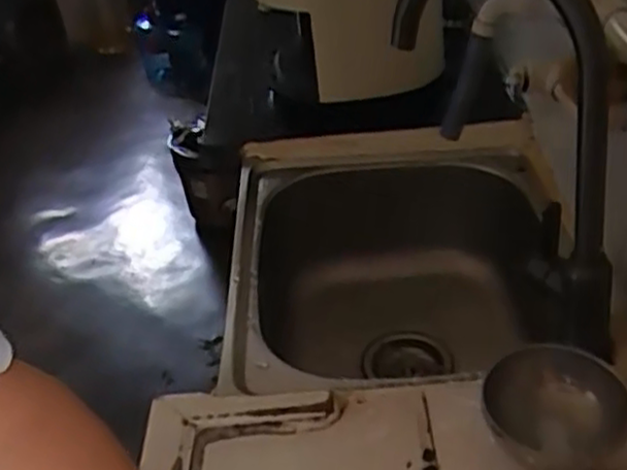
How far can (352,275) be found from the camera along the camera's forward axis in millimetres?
993

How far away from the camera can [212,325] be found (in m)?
1.84

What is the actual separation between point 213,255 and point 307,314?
1172 millimetres

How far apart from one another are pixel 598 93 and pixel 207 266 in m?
1.53

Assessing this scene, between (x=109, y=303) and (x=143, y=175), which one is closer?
(x=109, y=303)

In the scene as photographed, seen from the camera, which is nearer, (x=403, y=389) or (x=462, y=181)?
(x=403, y=389)

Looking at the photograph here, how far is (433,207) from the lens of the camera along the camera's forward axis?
3.123 ft

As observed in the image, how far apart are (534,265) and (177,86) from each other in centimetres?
236.7

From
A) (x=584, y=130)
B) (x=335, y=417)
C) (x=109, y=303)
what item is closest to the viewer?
(x=335, y=417)

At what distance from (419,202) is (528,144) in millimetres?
162

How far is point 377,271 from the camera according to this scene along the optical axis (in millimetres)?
993

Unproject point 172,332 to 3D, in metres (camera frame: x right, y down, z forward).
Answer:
(-0.343, 0.240, 1.887)

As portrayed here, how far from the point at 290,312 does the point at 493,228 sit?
284 millimetres

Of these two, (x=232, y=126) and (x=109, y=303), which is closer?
(x=232, y=126)

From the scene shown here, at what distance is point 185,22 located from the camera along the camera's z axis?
2651 millimetres

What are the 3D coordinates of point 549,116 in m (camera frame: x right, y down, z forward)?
(0.302, -0.152, 0.951)

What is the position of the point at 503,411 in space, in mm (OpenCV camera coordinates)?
(149, 139, 575)

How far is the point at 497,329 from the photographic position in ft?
2.94

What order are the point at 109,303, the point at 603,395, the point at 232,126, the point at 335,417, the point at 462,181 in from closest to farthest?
the point at 603,395 → the point at 335,417 → the point at 462,181 → the point at 232,126 → the point at 109,303

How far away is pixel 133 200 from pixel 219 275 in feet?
1.34

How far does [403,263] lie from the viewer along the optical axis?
3.268 feet

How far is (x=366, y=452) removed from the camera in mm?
584

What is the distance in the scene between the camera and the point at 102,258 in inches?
85.16
